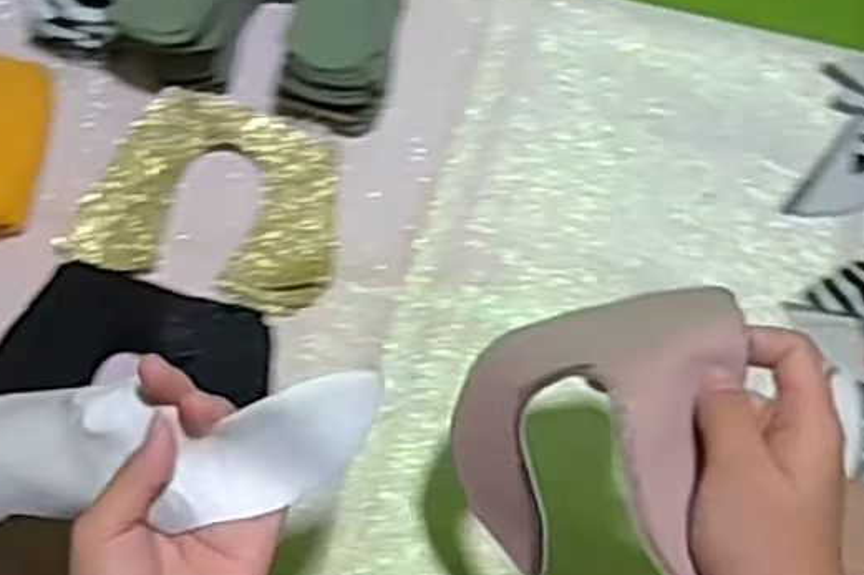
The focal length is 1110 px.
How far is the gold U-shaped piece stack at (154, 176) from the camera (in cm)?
68.6
